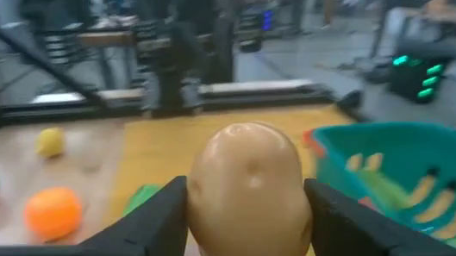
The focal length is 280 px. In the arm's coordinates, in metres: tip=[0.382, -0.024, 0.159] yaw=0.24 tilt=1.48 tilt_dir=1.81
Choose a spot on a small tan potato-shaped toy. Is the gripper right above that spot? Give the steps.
Small tan potato-shaped toy: pixel (249, 210)
Where the gripper would land: (245, 197)
Error right in the picture ≈ -0.001 m
Error up in the picture ≈ -0.019 m
Picture right, in the arm's axes = (cos(yaw), sin(yaw)) = (cos(0.24), sin(0.24)) = (0.971, 0.238)
Picture up, in the arm's axes = (-sin(yaw), cos(yaw)) = (-0.238, 0.971)
Move = error right · picture right + error up · picture up = -0.001 · (0.971, 0.238) + (-0.019) · (-0.238, 0.971) = (0.004, -0.019) m
Target = tip + move = (0.382, -0.024) + (0.004, -0.019) = (0.386, -0.043) m
Distance to move = √(0.004² + (-0.019)²) = 0.019 m
Lined up (within 0.02 m)? 0.019 < 0.02, so yes
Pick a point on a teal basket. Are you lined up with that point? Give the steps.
Teal basket: pixel (414, 168)
Where the gripper would land: (245, 197)
Error right in the picture ≈ 0.228 m
Error up in the picture ≈ 0.210 m
Picture right, in the arm's axes = (cos(yaw), sin(yaw)) = (cos(0.24), sin(0.24)) = (0.971, 0.238)
Picture up, in the arm's axes = (-sin(yaw), cos(yaw)) = (-0.238, 0.971)
Move = error right · picture right + error up · picture up = 0.228 · (0.971, 0.238) + 0.210 · (-0.238, 0.971) = (0.171, 0.258) m
Target = tip + move = (0.382, -0.024) + (0.171, 0.258) = (0.553, 0.234) m
Distance to move = √(0.171² + 0.258²) = 0.310 m
Lined up (within 0.02 m)? 0.310 ≥ 0.02, so no
